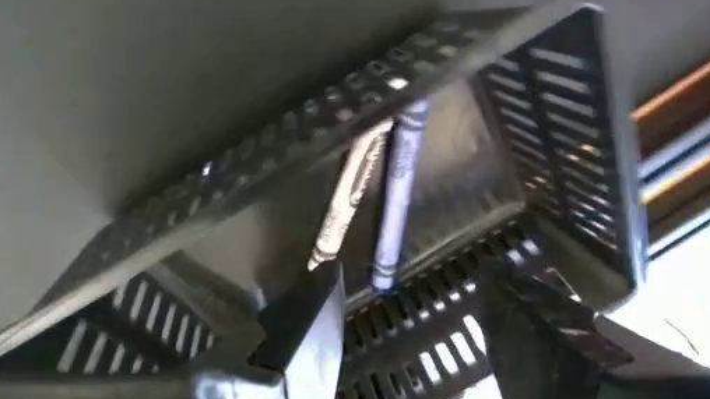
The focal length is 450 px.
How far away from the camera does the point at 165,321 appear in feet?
0.495

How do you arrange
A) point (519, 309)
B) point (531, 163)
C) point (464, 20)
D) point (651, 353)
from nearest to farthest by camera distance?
point (651, 353) < point (519, 309) < point (464, 20) < point (531, 163)

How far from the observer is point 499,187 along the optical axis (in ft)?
0.576

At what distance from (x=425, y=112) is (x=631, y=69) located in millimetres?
83

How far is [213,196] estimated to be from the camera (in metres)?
0.101

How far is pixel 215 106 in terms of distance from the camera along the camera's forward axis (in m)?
0.136

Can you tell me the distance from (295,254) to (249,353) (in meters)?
0.109

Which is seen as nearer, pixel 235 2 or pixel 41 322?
pixel 41 322

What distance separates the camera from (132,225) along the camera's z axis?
0.410 ft

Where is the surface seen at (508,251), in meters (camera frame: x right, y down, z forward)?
(0.060, 0.020, 0.175)

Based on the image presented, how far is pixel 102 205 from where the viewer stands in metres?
0.144

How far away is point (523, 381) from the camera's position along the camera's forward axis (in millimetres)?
79

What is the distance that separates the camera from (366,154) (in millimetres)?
153

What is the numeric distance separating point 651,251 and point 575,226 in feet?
0.254

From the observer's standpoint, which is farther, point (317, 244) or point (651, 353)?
point (317, 244)

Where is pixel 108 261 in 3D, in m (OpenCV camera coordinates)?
(-0.054, 0.014, 0.100)

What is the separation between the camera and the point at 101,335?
120 mm

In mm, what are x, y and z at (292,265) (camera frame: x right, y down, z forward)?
(-24, 25, 173)

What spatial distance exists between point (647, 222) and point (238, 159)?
0.594ft

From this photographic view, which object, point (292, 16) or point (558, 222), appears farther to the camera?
point (558, 222)

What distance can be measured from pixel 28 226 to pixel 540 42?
6.16 inches

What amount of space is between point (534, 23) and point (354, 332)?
5.37 inches

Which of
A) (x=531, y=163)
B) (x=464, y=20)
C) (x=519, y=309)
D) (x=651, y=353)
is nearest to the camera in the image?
(x=651, y=353)
